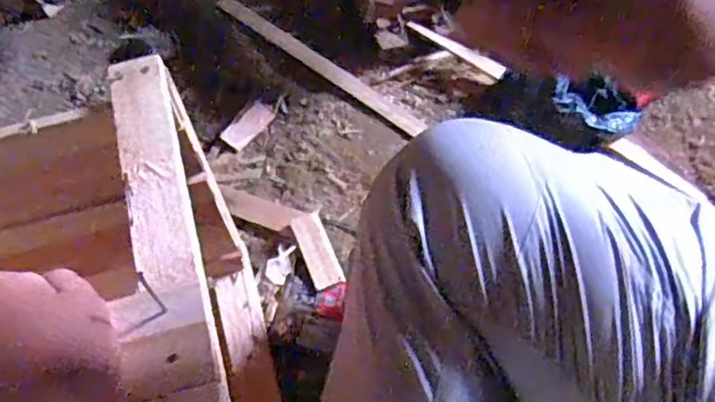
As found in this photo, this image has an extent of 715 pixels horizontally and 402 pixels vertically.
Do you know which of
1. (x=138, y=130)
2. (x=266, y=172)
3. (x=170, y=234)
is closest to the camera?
(x=170, y=234)

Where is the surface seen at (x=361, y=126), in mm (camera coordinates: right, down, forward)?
(6, -102, 861)

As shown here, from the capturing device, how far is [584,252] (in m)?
0.471

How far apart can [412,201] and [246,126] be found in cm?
43.6

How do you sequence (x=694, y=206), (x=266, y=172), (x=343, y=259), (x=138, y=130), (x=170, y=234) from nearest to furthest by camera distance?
(x=170, y=234) < (x=138, y=130) < (x=694, y=206) < (x=343, y=259) < (x=266, y=172)

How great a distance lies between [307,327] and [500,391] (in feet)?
0.935

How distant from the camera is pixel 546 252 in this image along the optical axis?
467 mm

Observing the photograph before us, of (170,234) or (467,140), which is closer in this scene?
(170,234)

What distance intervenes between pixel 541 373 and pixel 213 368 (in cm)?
25.2

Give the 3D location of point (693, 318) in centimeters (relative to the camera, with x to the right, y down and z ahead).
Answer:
(24.3, 8.5, 45.7)

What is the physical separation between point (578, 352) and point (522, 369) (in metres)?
0.042

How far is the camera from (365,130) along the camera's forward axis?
85.5 centimetres

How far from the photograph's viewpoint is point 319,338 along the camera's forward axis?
2.276ft

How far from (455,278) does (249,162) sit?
1.441ft

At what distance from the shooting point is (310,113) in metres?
0.887

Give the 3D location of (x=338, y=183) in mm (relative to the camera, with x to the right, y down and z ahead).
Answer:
(-24, -23, 814)

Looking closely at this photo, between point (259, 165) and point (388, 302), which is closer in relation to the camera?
point (388, 302)

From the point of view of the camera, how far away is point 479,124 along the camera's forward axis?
0.519m

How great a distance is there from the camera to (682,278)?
1.549ft

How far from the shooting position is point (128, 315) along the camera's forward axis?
34.0 centimetres

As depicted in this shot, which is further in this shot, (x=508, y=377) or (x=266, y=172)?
(x=266, y=172)

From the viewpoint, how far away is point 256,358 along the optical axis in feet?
2.146

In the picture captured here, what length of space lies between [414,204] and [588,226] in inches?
5.19
